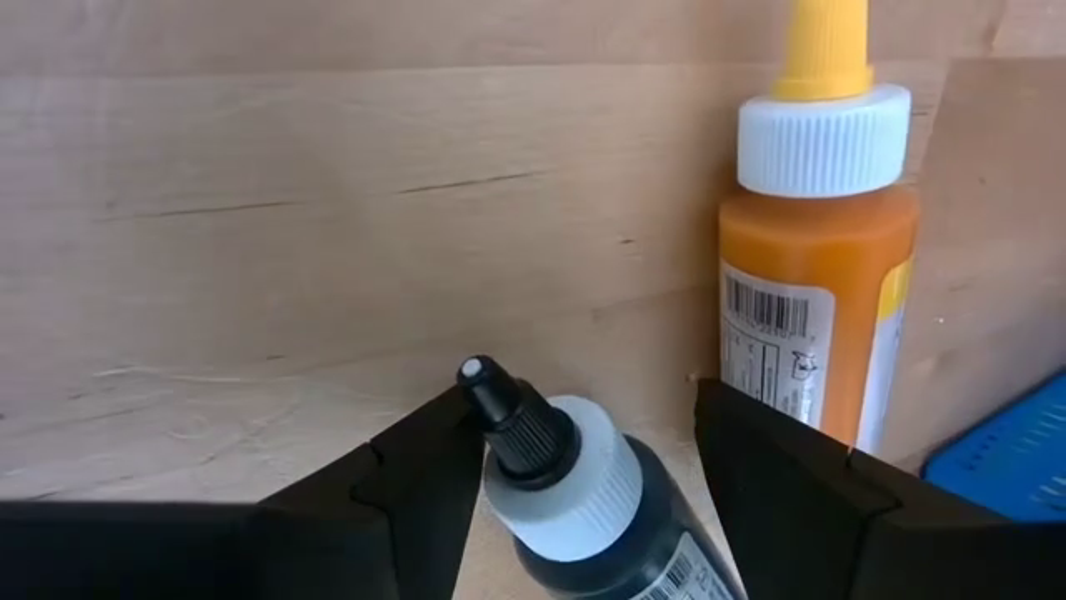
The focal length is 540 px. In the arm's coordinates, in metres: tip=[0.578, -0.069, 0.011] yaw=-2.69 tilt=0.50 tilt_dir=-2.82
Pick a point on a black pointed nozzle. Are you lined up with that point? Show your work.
Black pointed nozzle: pixel (532, 437)
Spot straight below the gripper: (568, 382)
Gap right in the picture ≈ -0.022 m
Gap up in the picture ≈ 0.010 m (measured in the arm's xy plane; from this camera angle, the point appears below the landing spot)
Picture right, in the arm's axes = (cos(yaw), sin(yaw)) = (cos(-2.69), sin(-2.69)) = (-0.900, -0.436)
Picture up, in the arm's axes = (-sin(yaw), cos(yaw)) = (0.436, -0.900)
Move = gap right × picture right + gap up × picture up = -0.022 × (-0.900, -0.436) + 0.010 × (0.436, -0.900) = (0.024, 0.001) m
Goal = tip + move = (0.578, -0.069) + (0.024, 0.001) = (0.602, -0.068) m
Length of the move = √(0.024² + 0.001²) = 0.024 m
Lined up (within 0.02 m)? 0.024 ≥ 0.02, so no
